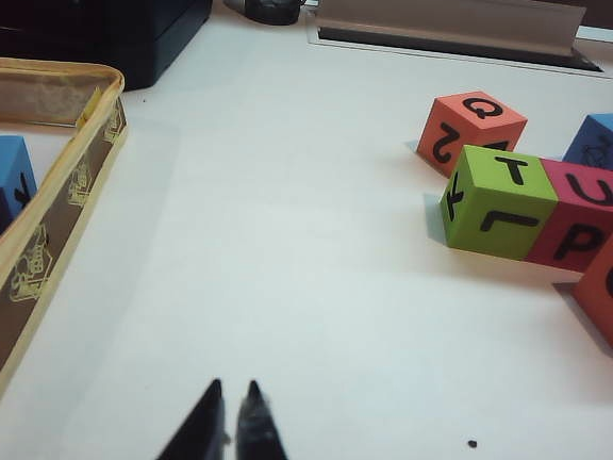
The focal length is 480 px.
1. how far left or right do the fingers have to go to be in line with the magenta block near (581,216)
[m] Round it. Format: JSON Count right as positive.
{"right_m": 0.19}
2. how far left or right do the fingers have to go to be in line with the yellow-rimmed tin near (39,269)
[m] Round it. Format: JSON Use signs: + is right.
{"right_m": -0.11}
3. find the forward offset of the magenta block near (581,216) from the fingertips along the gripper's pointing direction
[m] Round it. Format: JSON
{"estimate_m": 0.19}
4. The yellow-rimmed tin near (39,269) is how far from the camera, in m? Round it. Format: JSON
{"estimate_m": 0.24}
